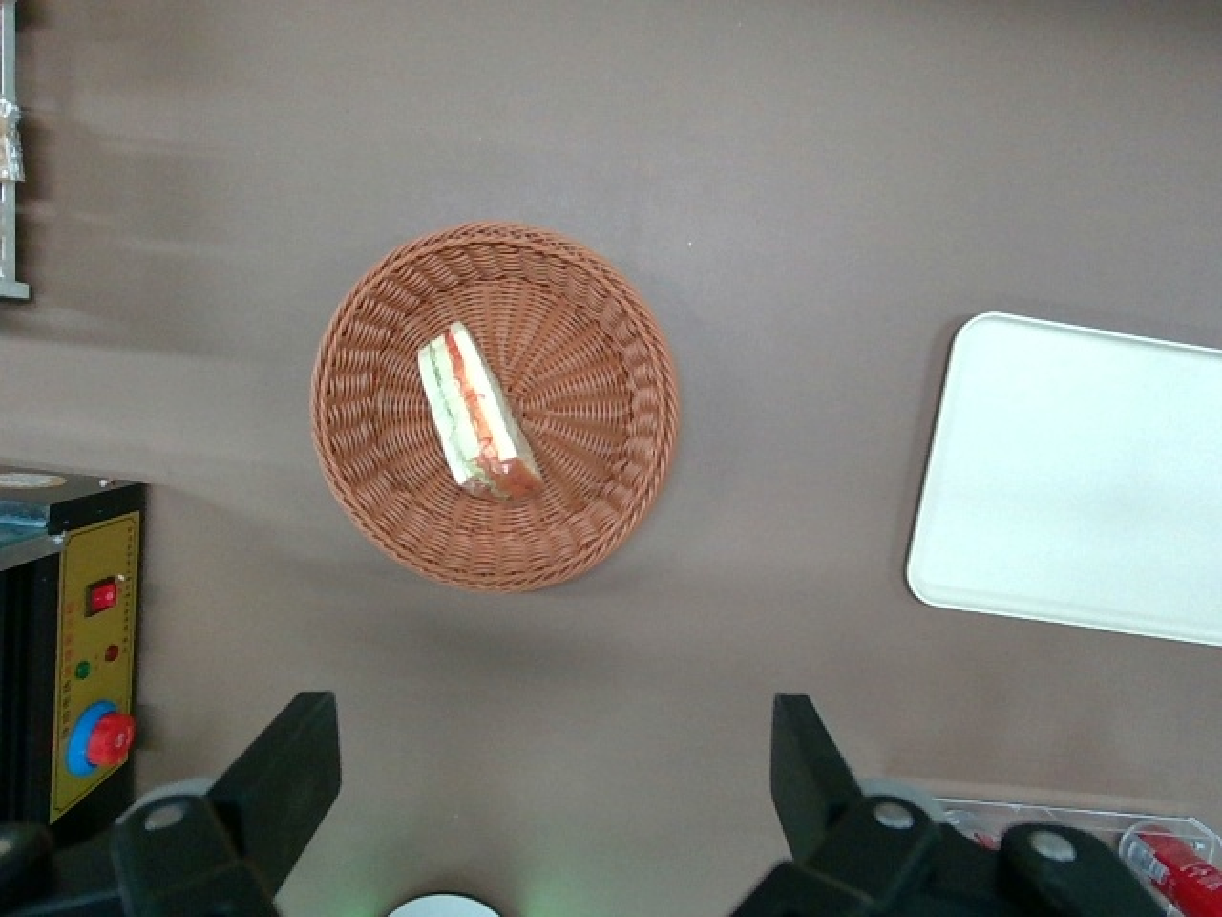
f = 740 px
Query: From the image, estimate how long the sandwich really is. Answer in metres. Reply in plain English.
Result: Around 0.142 metres long.
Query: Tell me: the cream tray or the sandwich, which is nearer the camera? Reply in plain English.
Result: The sandwich is in front.
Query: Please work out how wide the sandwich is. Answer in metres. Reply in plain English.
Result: Maybe 0.056 metres.
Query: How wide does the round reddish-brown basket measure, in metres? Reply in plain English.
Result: Somewhere near 0.291 metres.
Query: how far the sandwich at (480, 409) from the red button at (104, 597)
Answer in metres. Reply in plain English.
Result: About 0.352 metres.
